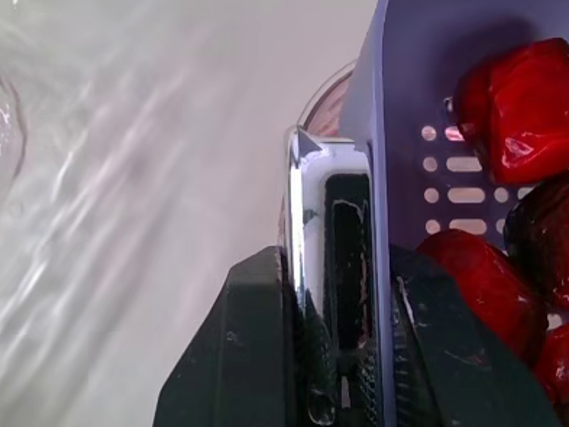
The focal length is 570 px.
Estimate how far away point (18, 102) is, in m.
0.226
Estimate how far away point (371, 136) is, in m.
0.075
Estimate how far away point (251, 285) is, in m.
0.079
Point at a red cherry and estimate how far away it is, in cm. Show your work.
Position in the image: (529, 107)
Edge pixels: (506, 54), (554, 172)
Apparent size = sqrt((554 - 506)**2 + (172 - 54)**2) = 127 px
Real size ~ 2.7 cm
Distance = focal length * real size / apparent size = 570 * 2.7 / 127 = 12.1 cm
